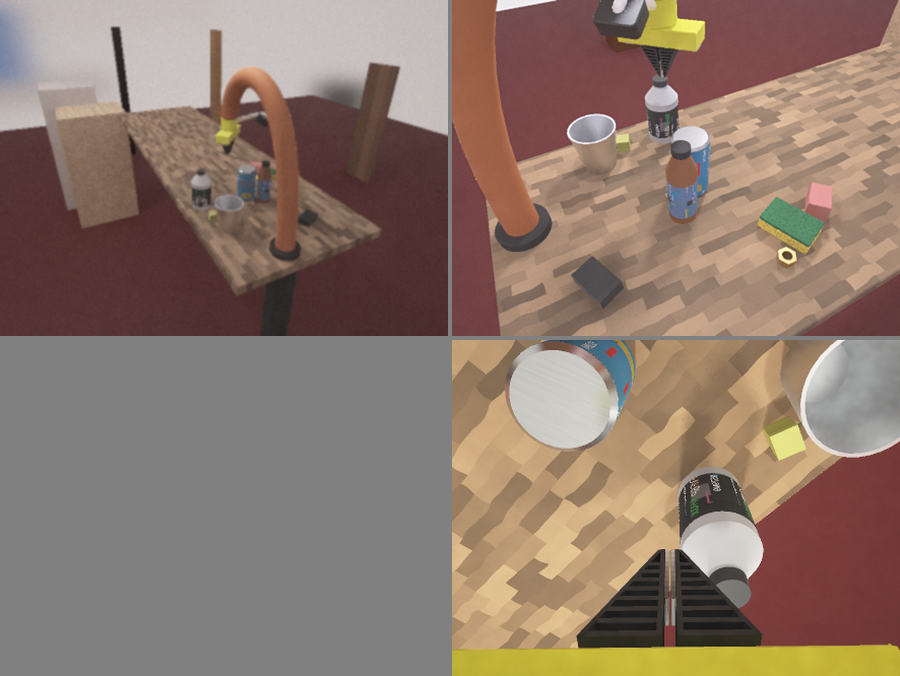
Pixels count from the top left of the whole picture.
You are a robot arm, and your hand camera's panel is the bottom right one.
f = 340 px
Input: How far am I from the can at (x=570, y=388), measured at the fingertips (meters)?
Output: Approx. 0.113 m
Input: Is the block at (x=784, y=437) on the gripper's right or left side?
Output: Right
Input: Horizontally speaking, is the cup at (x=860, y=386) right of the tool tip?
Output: Yes
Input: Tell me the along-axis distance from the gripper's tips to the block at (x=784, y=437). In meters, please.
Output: Approx. 0.171 m
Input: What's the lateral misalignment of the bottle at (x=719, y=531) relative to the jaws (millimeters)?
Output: Right: 38 mm
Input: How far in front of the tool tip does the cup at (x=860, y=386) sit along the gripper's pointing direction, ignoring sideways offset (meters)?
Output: Approx. 0.170 m
